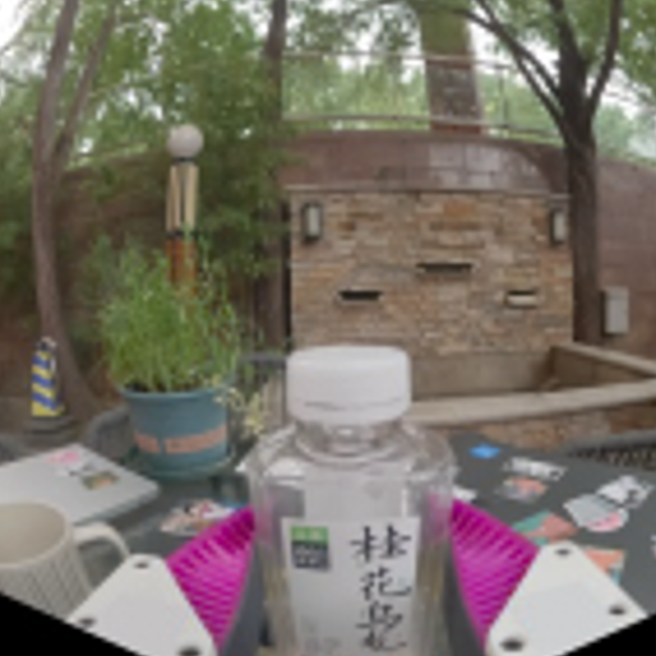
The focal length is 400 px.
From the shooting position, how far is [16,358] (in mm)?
3175

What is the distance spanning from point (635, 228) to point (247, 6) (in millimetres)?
4354

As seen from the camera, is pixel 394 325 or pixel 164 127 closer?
pixel 164 127

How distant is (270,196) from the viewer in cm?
270.1

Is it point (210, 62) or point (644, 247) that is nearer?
point (210, 62)

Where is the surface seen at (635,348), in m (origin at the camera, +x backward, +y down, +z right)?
(-3.448, 0.202, 3.328)

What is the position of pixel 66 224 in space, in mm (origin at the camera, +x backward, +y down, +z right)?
(-3033, -961, -2407)

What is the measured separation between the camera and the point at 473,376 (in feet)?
10.985

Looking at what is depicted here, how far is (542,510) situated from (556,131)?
4267 mm

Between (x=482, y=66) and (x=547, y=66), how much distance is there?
679 millimetres

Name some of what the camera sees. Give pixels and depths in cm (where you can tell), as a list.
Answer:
- brick structure (427, 265): 328.2 cm
- potted green plant (168, 358): 42.0 cm
- pale cup (25, 547)
- clear plastic bottle (348, 528)

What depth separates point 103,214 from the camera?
9.928 feet

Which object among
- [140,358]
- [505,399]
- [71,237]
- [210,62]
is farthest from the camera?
[71,237]

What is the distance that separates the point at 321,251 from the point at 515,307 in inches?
69.48

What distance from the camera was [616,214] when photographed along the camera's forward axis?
3.318 meters

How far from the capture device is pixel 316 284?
329.7cm

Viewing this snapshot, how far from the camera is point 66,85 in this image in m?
2.391

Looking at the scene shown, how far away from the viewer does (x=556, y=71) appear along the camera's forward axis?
2.892 m
